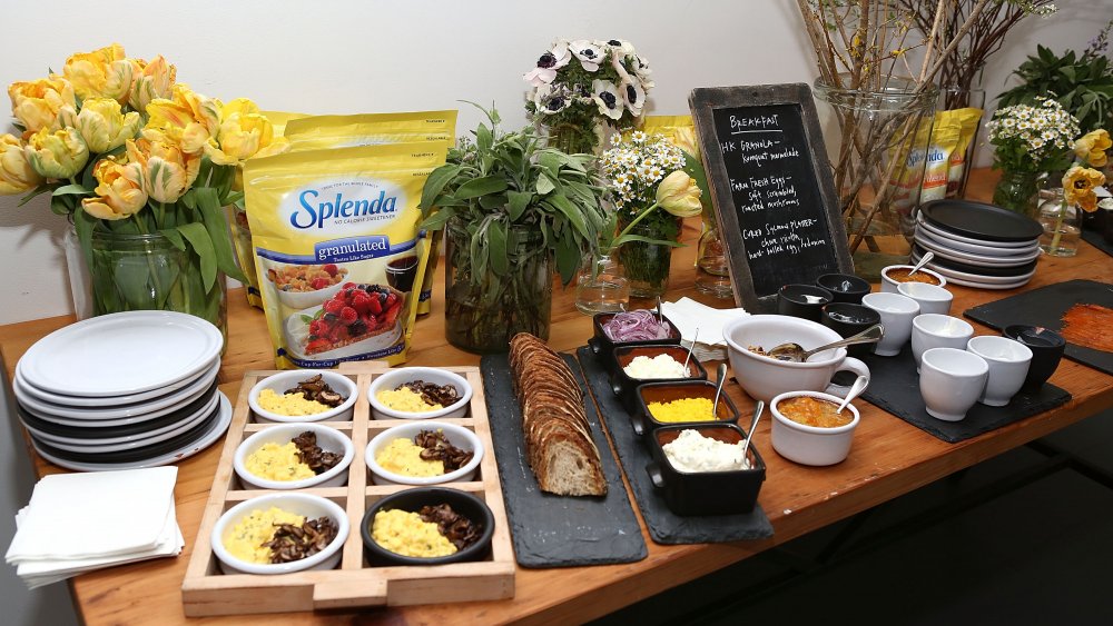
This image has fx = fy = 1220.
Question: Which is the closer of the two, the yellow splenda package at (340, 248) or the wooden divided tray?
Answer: The wooden divided tray

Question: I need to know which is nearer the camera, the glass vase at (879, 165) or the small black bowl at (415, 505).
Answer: The small black bowl

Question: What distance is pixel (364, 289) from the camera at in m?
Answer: 1.37 meters

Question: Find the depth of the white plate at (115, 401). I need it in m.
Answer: 1.16 meters

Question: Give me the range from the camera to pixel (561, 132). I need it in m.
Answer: 1.63 meters

